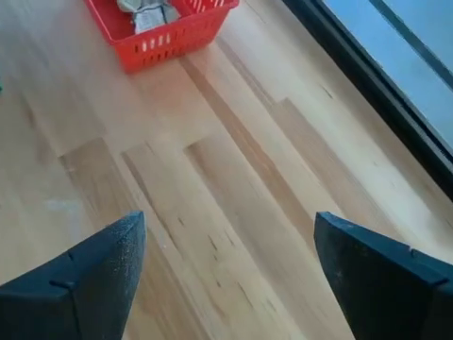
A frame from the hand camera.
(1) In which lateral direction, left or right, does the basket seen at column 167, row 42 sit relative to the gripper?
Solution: Left.
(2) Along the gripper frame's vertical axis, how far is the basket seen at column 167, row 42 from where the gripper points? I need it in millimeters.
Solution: Up by 67 mm.
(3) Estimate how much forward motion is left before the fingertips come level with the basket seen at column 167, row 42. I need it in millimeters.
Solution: About 181 mm.
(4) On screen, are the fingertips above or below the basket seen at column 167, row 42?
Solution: Below.
